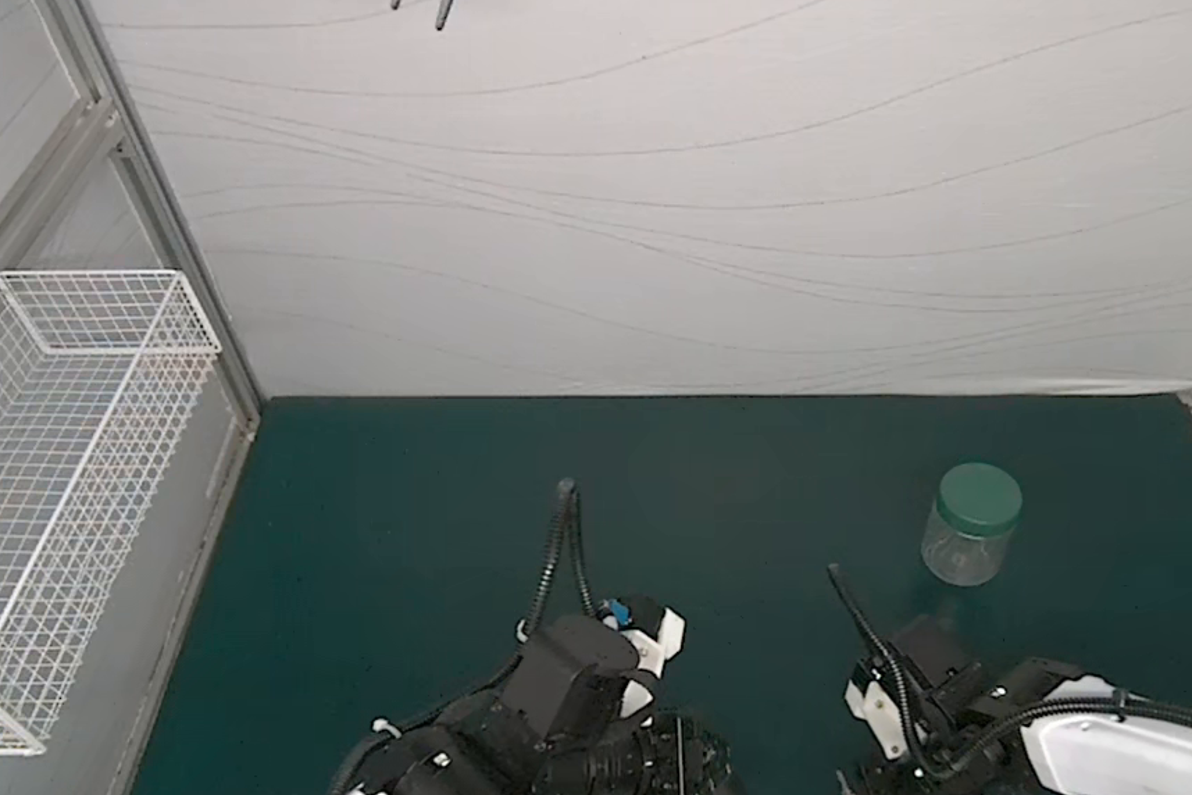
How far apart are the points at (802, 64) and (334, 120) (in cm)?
45.0
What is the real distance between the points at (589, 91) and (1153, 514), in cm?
75.8
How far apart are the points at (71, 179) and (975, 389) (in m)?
0.999
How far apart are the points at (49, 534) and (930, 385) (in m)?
0.990
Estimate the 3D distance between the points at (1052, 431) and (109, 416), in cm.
100.1
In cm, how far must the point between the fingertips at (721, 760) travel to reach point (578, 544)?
20.6
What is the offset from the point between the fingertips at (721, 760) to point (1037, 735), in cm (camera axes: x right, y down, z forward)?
19.1, -5.2, -14.1
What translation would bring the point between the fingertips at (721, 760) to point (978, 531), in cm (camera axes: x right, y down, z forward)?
26.5, -16.4, 25.6
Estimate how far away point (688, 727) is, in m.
0.675
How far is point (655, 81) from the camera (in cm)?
95.1
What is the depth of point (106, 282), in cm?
77.6
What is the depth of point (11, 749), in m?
0.604
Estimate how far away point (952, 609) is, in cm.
111.1
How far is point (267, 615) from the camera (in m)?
1.040
